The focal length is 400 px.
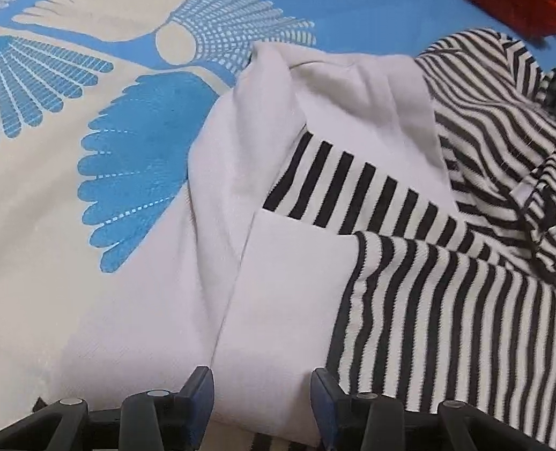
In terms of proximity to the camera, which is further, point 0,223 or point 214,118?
point 214,118

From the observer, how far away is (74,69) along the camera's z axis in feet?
0.767

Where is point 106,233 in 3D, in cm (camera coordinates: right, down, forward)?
(-8.7, 0.2, 19.1)

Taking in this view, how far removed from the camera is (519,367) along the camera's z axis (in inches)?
8.09

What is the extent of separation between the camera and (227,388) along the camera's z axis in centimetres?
17.1

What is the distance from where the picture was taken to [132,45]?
0.255 metres

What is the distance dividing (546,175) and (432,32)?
0.192 metres

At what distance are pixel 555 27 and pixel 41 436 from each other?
0.715m

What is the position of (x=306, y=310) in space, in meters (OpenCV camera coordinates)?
(0.015, 0.043, 0.199)

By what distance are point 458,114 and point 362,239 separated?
12.5 centimetres

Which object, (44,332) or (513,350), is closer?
(44,332)

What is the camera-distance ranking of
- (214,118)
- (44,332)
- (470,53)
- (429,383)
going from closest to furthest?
1. (44,332)
2. (429,383)
3. (214,118)
4. (470,53)

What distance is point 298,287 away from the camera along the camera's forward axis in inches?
8.00

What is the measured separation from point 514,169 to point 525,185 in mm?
34

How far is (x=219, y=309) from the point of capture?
18.9cm

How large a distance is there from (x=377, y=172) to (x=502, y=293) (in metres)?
0.113

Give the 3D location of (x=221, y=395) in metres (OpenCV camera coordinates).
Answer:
(-0.026, 0.077, 0.169)

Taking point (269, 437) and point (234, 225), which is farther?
point (234, 225)

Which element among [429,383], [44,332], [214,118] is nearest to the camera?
[44,332]

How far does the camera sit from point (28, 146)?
0.201 meters

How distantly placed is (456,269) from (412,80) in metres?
0.132

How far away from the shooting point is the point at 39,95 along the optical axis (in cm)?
21.8

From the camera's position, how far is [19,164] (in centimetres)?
19.5
